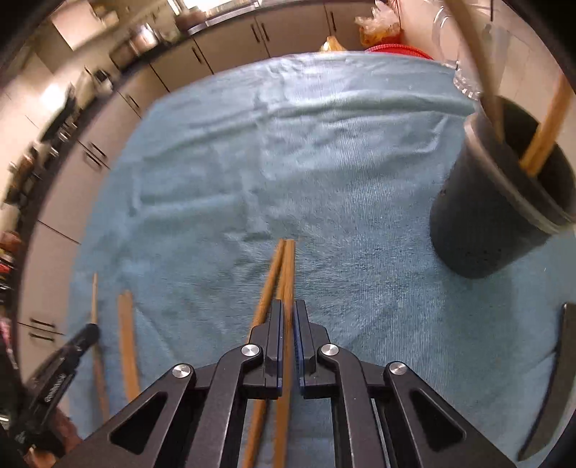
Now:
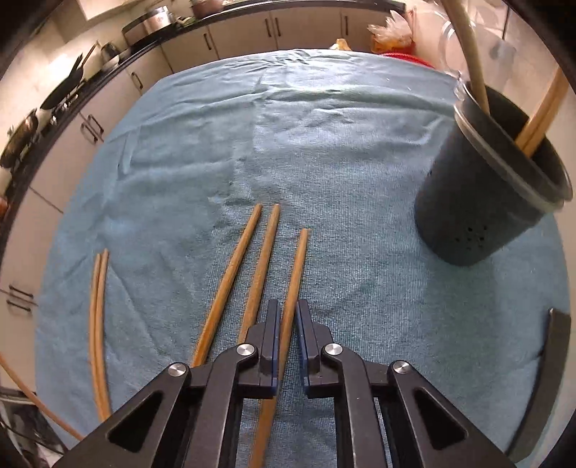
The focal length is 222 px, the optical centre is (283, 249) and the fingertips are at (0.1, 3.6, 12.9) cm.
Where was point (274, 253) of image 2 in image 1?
[297, 287]
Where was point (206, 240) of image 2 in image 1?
[229, 278]
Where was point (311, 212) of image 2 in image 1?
[329, 242]
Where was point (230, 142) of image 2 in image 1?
[238, 170]
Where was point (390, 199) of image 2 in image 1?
[406, 218]
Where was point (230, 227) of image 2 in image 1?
[252, 264]
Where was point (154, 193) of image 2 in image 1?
[169, 230]
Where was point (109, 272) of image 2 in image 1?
[136, 314]
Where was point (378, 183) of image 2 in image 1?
[392, 202]
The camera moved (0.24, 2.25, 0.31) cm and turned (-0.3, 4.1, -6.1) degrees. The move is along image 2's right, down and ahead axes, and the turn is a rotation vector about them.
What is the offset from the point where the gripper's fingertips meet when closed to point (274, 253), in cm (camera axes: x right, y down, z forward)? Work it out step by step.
Same point in image 1: (297, 287)
Lens distortion: small
Corrected for the turn = (297, 287) rotated by (0.3, -4.1, 6.1) degrees = (277, 286)
Shift in y = 286 − 253 = 33 px
Pixels from centre = 286 − 249 = 37 px
Depth = (focal length × move down − pixels from centre × move ahead) / shift = (222 × 2.25 − 37 × 0.31) / 33 = (499.5 − 11.47) / 33 = 488.03 / 33 = 14.8 cm
Right of the camera = (x − centre x) × depth / focal length = (274 − 283) × 14.8 / 222 = -0.6 cm
Down from the camera = (y − centre y) × depth / focal length = (253 − 249) × 14.8 / 222 = 0.3 cm
From the fingertips = (right, down, depth) − fingertips = (-0.6, 0.3, 14.8) − (0.1, 3.6, 12.9) = (-0.7, -3.3, 1.9) cm
Is that point where the fingertips would close? no
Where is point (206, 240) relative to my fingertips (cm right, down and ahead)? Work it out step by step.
Same point in image 1: (229, 278)
Lens distortion: small
Corrected for the turn = (229, 278) rotated by (0.3, -4.1, 6.1) degrees = (209, 271)
Shift in y = 271 − 240 = 31 px
Pixels from centre = 271 − 249 = 22 px
Depth = (focal length × move down − pixels from centre × move ahead) / shift = (222 × 2.25 − 22 × 0.31) / 31 = (499.5 − 6.82) / 31 = 492.68 / 31 = 15.9 cm
Right of the camera ≈ -5.8 cm
Down from the camera ≈ -0.7 cm
From the fingertips = (right, down, depth) − fingertips = (-5.8, -0.7, 15.9) − (0.1, 3.6, 12.9) = (-5.9, -4.3, 3.0) cm
Is that point where the fingertips would close? no
